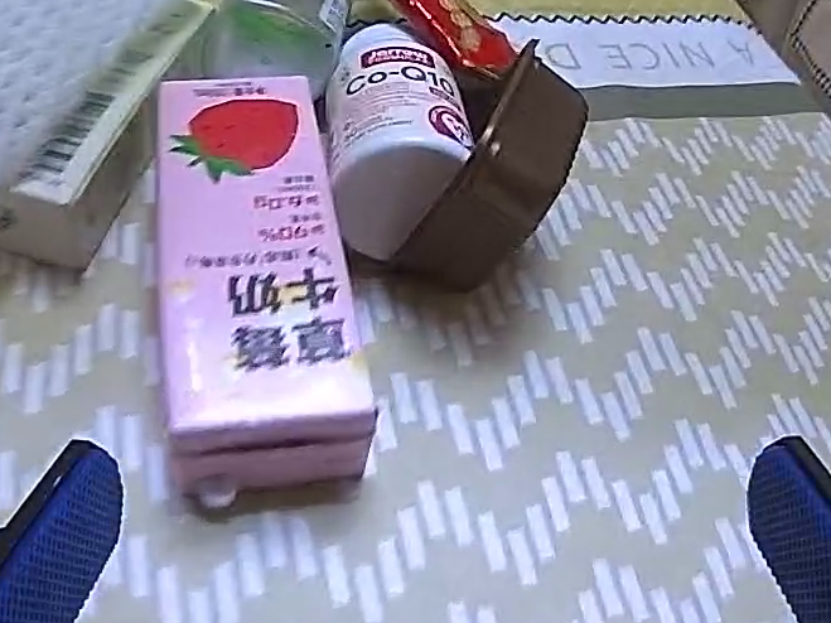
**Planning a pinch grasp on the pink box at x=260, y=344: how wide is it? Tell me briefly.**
The pink box at x=260, y=344 has a width of 0.047 metres.

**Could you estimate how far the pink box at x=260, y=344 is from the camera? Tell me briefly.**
The camera sees the pink box at x=260, y=344 at a depth of 0.178 metres.

